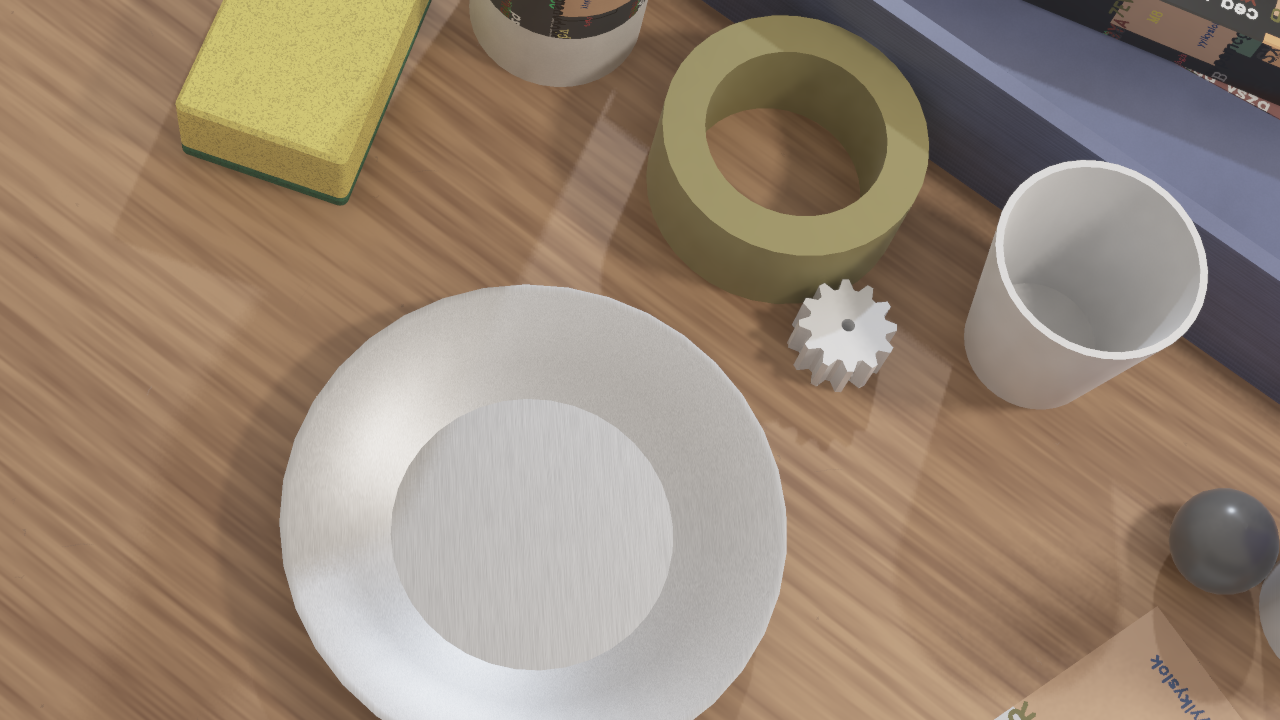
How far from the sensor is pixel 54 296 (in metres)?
0.812

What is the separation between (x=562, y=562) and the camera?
0.795 m

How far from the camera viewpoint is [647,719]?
29.94 inches

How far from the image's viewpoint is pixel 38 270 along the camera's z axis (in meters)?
0.815

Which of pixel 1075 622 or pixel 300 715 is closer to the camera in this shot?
pixel 300 715

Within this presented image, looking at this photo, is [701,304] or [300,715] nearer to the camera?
[300,715]

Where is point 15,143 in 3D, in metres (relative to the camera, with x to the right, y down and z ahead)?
(-0.256, -0.089, 0.835)

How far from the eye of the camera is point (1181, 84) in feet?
3.018

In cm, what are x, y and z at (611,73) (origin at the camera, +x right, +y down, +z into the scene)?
(-1.2, -12.5, 88.5)

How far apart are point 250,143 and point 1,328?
0.122 m

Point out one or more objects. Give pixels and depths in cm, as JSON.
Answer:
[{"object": "cup", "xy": [1082, 283], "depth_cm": 85.8}, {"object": "ball", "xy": [1224, 541], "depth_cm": 79.7}]

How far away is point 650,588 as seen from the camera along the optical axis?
0.796 meters

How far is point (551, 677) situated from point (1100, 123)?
354 millimetres

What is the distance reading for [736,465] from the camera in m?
0.806

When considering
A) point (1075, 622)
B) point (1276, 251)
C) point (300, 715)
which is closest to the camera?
point (300, 715)

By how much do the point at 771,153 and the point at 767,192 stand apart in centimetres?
1.9

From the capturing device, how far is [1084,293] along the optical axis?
2.825 feet

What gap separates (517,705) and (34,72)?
335 millimetres
